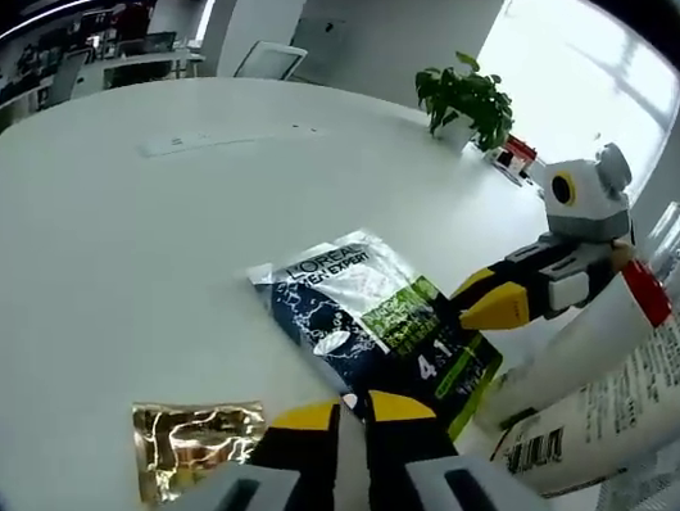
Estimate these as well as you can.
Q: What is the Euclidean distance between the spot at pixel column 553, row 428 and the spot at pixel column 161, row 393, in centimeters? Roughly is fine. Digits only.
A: 17
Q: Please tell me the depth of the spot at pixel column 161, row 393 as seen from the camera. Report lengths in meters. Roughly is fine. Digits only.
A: 0.09
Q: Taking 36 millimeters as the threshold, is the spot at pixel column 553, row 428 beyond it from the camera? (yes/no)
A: Yes.
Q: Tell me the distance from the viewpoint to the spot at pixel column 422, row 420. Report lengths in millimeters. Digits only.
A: 76
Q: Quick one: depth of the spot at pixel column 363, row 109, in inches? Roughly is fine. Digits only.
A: 30
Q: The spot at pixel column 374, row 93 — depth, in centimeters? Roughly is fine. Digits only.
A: 236
